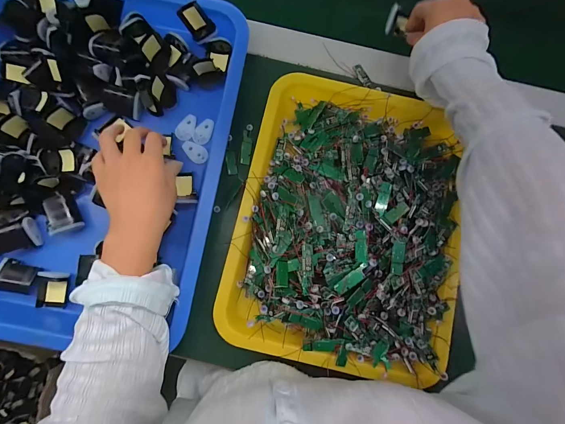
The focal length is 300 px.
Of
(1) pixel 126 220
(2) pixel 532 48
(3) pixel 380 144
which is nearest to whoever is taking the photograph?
(1) pixel 126 220

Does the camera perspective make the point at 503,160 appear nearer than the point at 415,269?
Yes

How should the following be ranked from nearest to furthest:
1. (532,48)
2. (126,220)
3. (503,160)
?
1. (503,160)
2. (126,220)
3. (532,48)

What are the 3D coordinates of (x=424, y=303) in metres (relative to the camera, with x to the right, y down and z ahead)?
(0.153, 0.098, 0.331)

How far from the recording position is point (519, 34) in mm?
1274

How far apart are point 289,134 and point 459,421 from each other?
31.8cm

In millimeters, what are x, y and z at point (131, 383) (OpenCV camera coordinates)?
(-138, 156, 278)

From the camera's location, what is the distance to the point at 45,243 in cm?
36.3

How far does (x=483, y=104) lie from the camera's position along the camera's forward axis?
275 millimetres

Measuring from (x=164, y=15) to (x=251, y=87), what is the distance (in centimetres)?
14.9

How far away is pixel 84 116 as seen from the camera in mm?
368

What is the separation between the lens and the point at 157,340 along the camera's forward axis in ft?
0.992

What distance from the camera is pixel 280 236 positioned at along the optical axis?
33.5 cm

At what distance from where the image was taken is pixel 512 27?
129.8cm

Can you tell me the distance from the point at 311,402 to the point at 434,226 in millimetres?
231

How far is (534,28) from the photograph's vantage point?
1.208 metres

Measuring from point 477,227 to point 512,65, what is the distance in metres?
1.484

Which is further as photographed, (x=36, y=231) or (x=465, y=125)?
(x=36, y=231)

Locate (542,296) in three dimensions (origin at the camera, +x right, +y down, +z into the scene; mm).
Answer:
(176, 57, 209)

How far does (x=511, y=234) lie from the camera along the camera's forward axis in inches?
9.55

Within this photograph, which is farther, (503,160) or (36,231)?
(36,231)

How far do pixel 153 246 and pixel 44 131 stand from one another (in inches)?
8.64

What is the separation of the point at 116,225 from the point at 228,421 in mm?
197
